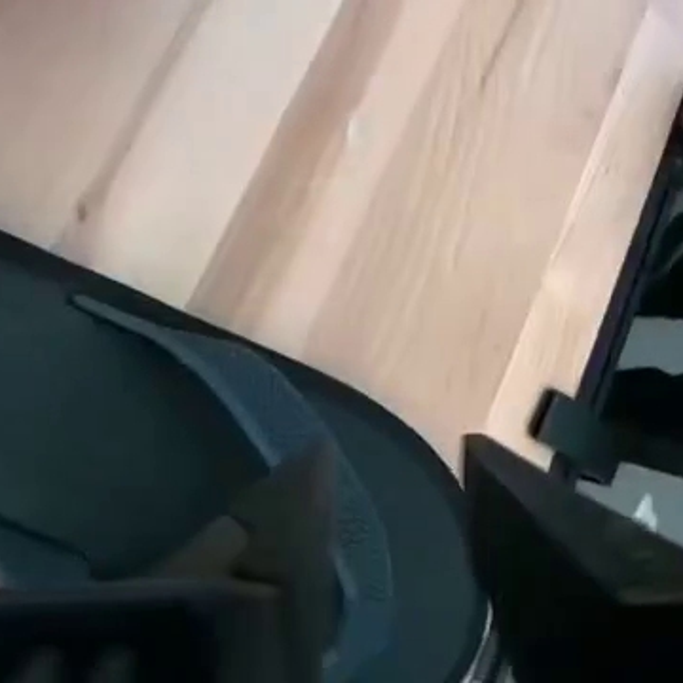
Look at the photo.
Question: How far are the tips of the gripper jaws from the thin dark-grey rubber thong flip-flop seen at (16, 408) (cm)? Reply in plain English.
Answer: The gap from the gripper tips to the thin dark-grey rubber thong flip-flop seen at (16, 408) is around 13.7 cm.

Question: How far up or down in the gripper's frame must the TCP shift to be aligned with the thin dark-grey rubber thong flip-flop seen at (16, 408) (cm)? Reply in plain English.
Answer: The up/down offset of the thin dark-grey rubber thong flip-flop seen at (16, 408) from the tool axis, in gripper coordinates, is 2.7 cm down.

